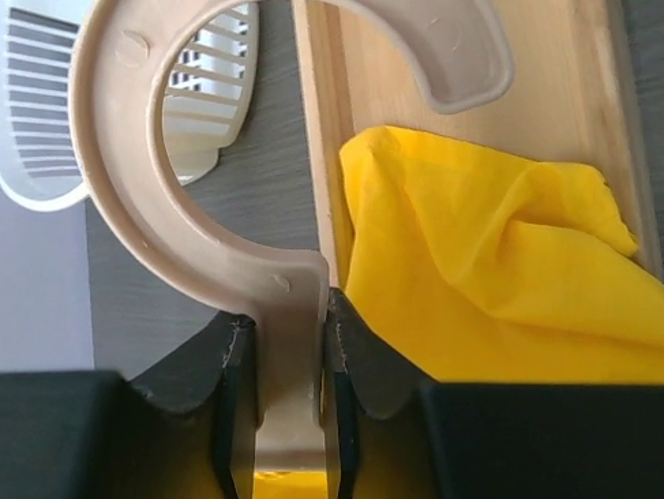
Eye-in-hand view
Operator: which is nearer, the surface at <382, 292> or the surface at <250, 408>
Tell me briefly.
Robot: It looks like the surface at <250, 408> is nearer.
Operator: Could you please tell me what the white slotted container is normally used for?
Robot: Holding or storing small items
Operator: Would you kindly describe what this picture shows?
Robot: A black gripper holds a beige, curved plastic hook above a grey surface, with a yellow cloth in a wooden tray on the right and a white slotted basket at the upper left.
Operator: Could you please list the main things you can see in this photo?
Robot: Beige hook, yellow cloth, wooden tray, white slotted basket, black gripper fingers
